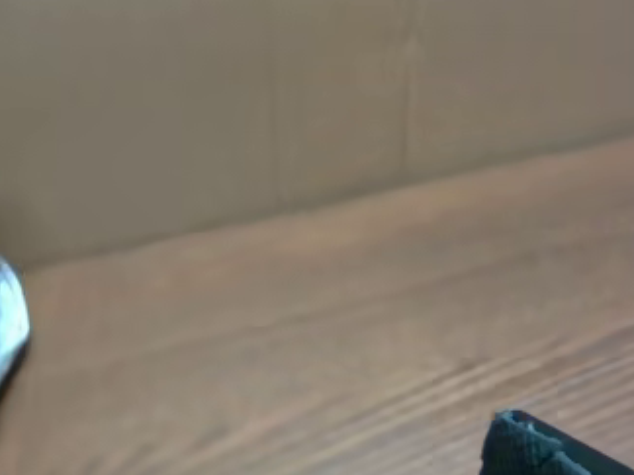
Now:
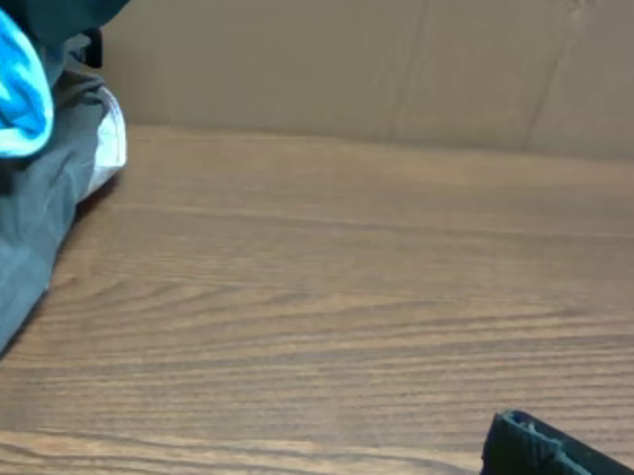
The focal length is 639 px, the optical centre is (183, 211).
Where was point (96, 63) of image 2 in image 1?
out of view
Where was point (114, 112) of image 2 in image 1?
[7, 278]
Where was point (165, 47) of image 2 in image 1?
[41, 193]
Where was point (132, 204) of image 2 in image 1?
[46, 370]
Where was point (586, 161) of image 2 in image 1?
[461, 178]
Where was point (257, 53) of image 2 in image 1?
[130, 173]
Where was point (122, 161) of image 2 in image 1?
[26, 329]
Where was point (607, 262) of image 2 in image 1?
[495, 294]
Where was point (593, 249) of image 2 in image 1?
[481, 282]
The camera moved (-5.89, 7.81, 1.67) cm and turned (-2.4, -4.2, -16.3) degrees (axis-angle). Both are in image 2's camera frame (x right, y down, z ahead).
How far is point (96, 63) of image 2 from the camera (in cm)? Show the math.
In image 1: out of view, so can't triangulate
Estimated depth ≈ 46.9 cm
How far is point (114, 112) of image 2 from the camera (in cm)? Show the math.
In image 1: (7, 278)
Lens distortion: small
Corrected for the turn = (7, 278) rotated by (2.4, 4.2, 16.3) degrees = (49, 206)
Parallax in y = 206 − 112 = 94 px
Pixels from centre = 206 − 211 = -5 px
Depth = (focal length × move down − pixels from centre × move ahead) ÷ parallax = (639 × 7.81 − (-5) × 1.67) ÷ 94 = (4990.59 − (-8.35)) ÷ 94 = 4998.94 ÷ 94 = 53.2 cm
